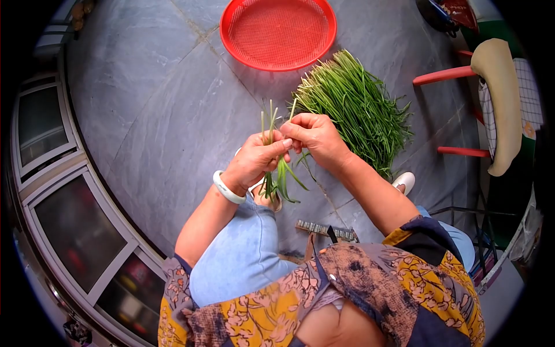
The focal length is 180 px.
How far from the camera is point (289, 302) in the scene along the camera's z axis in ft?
0.521

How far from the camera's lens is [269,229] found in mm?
301

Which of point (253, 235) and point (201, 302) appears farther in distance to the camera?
point (253, 235)

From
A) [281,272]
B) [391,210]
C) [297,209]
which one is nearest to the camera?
[281,272]

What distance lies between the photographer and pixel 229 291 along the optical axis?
16.2cm

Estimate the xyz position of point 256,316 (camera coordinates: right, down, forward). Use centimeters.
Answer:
(-2.0, 15.2, 13.6)

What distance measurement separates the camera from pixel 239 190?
0.313 metres

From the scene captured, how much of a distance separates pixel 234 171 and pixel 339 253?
210mm

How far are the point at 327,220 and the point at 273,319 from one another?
56.0 centimetres

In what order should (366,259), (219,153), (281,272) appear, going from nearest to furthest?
(366,259) < (281,272) < (219,153)

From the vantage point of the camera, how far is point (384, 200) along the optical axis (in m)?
0.260

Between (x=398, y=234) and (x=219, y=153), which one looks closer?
(x=398, y=234)

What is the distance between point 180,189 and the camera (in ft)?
2.092

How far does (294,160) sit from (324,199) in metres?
0.191

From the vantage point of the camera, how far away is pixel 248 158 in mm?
292

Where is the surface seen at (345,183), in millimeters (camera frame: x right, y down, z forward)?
(124, 25, 298)

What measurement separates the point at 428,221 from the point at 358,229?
0.516 meters

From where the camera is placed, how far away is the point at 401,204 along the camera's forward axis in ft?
0.824

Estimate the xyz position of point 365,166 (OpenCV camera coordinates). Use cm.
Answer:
(15.4, -0.5, 28.0)

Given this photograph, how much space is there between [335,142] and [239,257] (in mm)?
222

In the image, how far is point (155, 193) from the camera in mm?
650

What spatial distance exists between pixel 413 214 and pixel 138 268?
1.096m

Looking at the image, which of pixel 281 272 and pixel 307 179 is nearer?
pixel 281 272
